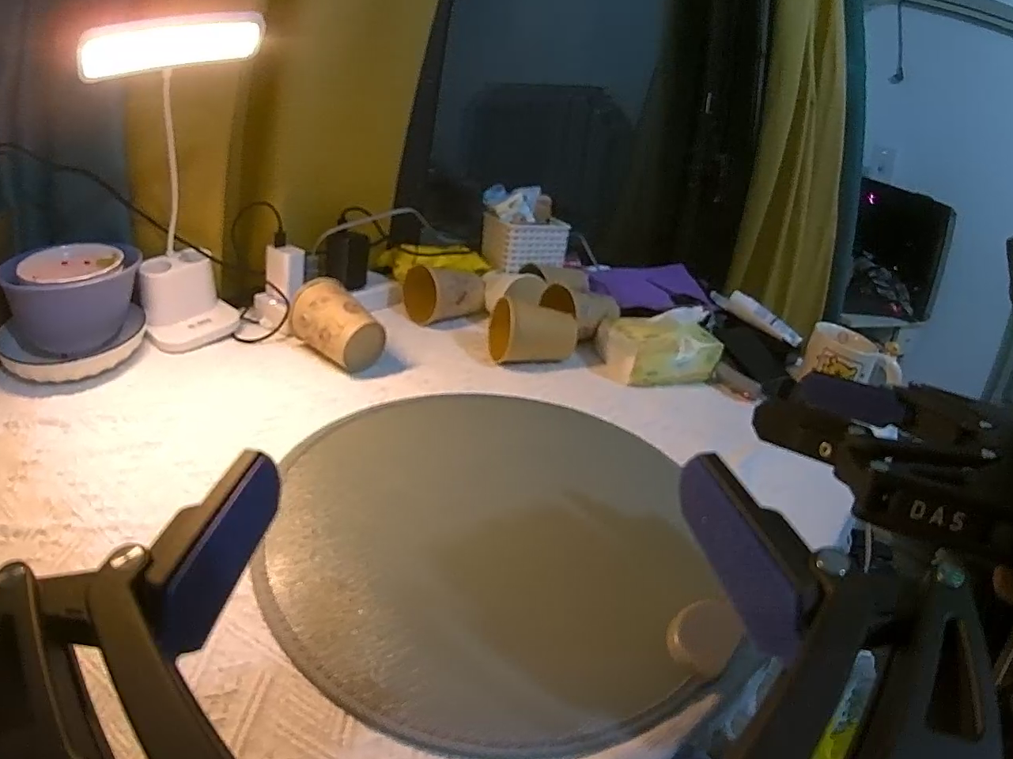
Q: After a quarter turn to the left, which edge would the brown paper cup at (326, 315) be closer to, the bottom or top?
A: bottom
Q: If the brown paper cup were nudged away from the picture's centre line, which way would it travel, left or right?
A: left
